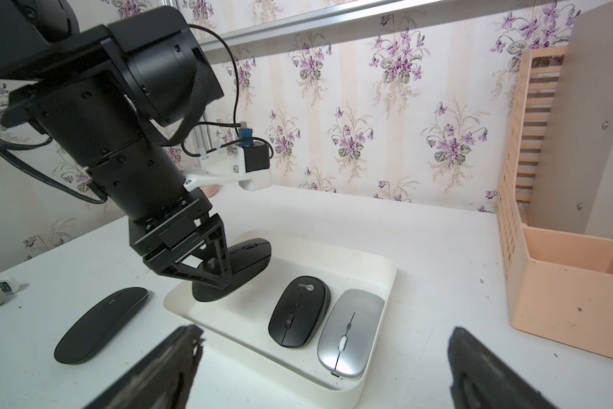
### What distance is the slim black mouse @ (99, 325) from the camera at (mm)?
335 mm

### What distance is the shallow white tray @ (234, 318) from the camera at (mm)?
342 mm

### What distance is the silver mouse @ (347, 336) from the camera at (mm)?
284 mm

### What distance is the storage box @ (593, 291) from the camera at (mm)?
237 mm

### Estimate how far the shallow white tray sits to the left or right of the gripper tips. Report lengths in mm.
left by 108 mm

### Please say if the storage box @ (593, 291) is on the left or right of the tool.
right

### By how much, and which way, is the silver mouse @ (347, 336) off to the side of the gripper (mm)?
right by 35 mm

### Relative to my fingertips, how far to the side is the slim black mouse @ (99, 325) (mm)?
left by 281 mm

